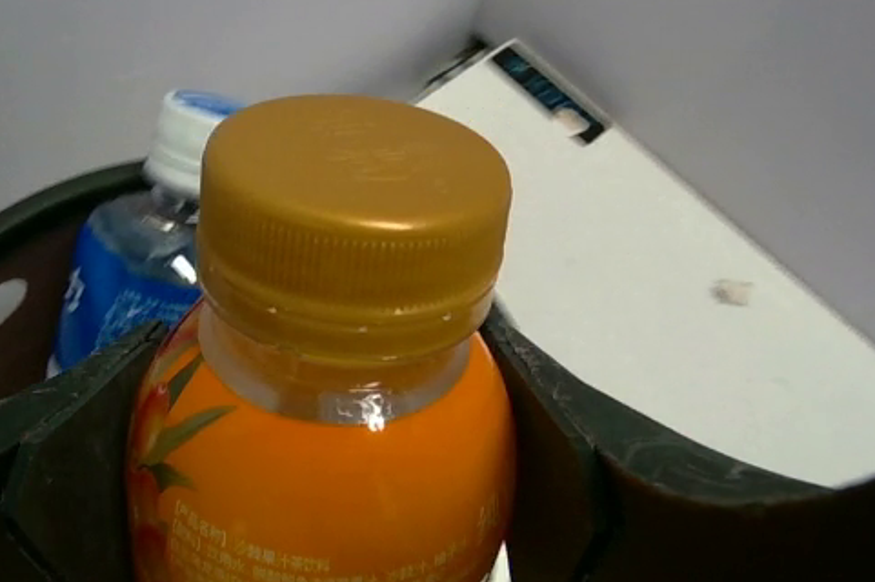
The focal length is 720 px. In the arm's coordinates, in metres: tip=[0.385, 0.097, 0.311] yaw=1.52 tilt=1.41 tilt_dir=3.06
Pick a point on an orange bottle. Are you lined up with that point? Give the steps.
Orange bottle: pixel (321, 442)
Spot straight below the gripper: (328, 340)
Error right in the image ≈ -0.007 m
Error up in the image ≈ -0.034 m
Image right, in the arm's axes = (cos(yaw), sin(yaw)) = (cos(1.52), sin(1.52)) = (0.051, 0.999)
Image up, in the arm's axes = (-sin(yaw), cos(yaw)) = (-0.999, 0.051)
Move = error right × image right + error up × image up = -0.007 × (0.051, 0.999) + (-0.034) × (-0.999, 0.051) = (0.034, -0.009) m
Goal = tip + move = (0.385, 0.097) + (0.034, -0.009) = (0.419, 0.088) m
Length of the move = √(0.034² + (-0.009)²) = 0.035 m
Lined up (within 0.02 m)? 0.035 ≥ 0.02, so no
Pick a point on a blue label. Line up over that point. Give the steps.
Blue label: pixel (110, 299)
Spot straight below the gripper: (328, 340)
Error right in the image ≈ -0.054 m
Error up in the image ≈ 0.027 m
Image right, in the arm's axes = (cos(yaw), sin(yaw)) = (cos(1.52), sin(1.52)) = (0.051, 0.999)
Image up, in the arm's axes = (-sin(yaw), cos(yaw)) = (-0.999, 0.051)
Move = error right × image right + error up × image up = -0.054 × (0.051, 0.999) + 0.027 × (-0.999, 0.051) = (-0.030, -0.053) m
Goal = tip + move = (0.385, 0.097) + (-0.030, -0.053) = (0.355, 0.044) m
Length of the move = √((-0.030)² + (-0.053)²) = 0.061 m
Lined up already (within 0.02 m)? 0.061 ≥ 0.02, so no
